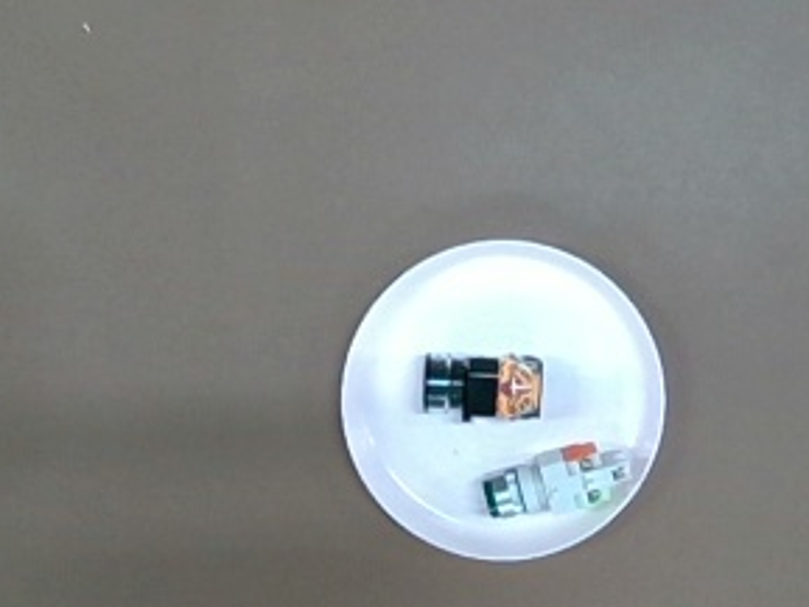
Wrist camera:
1. I need the width of the pale round plate. Reply in plain English.
The real-world width of the pale round plate is close to 18.5 centimetres.
2. Estimate the camera's range to the pale round plate. Reply in plain English.
Seen from the camera, the pale round plate lies at a depth of 62.5 centimetres.
